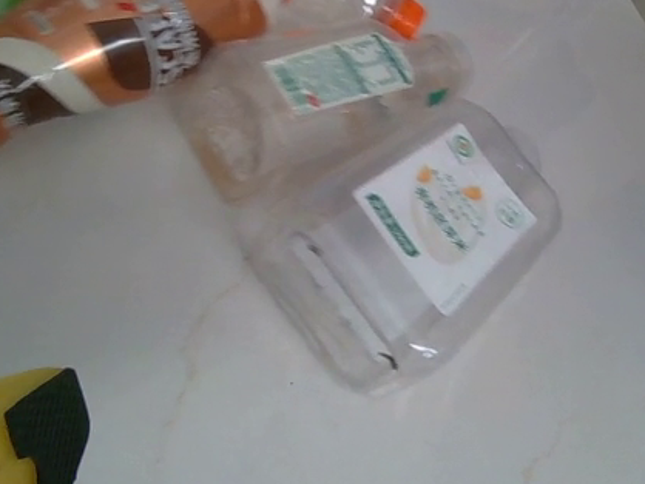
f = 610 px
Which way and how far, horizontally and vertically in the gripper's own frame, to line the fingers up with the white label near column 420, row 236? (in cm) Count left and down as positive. -1.6, 5.8
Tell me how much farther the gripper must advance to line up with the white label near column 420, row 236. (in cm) 14.1
